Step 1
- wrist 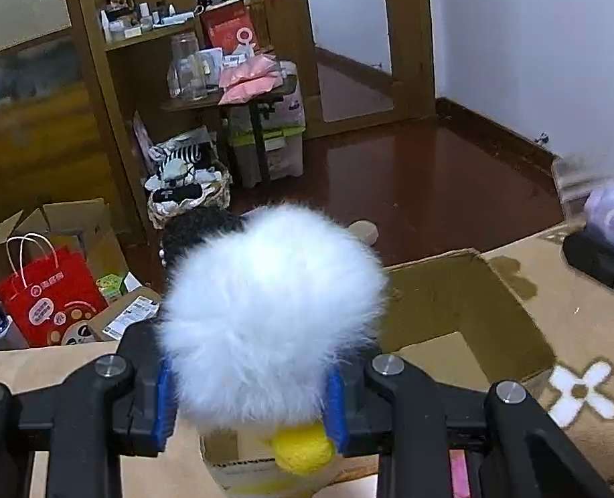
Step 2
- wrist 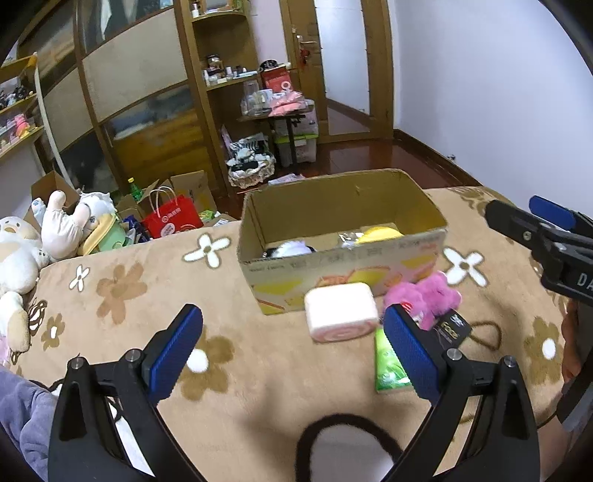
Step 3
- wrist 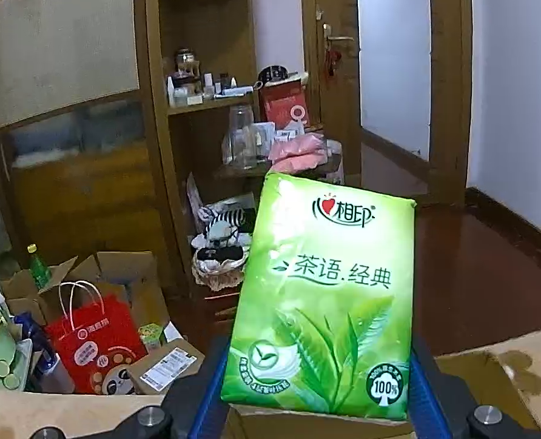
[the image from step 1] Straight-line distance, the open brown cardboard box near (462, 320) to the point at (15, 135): 1.4m.
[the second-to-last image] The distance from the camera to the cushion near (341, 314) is 0.2m.
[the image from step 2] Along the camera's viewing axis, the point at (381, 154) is 1.7m out.
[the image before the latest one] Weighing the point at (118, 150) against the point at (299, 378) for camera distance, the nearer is the point at (299, 378).
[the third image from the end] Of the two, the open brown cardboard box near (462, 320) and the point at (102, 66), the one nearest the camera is the open brown cardboard box near (462, 320).
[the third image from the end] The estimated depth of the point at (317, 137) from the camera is 2.1m.
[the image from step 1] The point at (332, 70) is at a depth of 1.9m.
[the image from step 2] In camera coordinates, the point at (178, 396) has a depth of 0.2m.
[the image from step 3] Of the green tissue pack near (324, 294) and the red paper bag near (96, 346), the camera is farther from the red paper bag.
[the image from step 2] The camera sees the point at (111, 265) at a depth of 0.4m.
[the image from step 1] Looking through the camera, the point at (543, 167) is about 1.5m away.
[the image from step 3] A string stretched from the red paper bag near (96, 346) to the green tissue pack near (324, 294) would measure 0.9m.
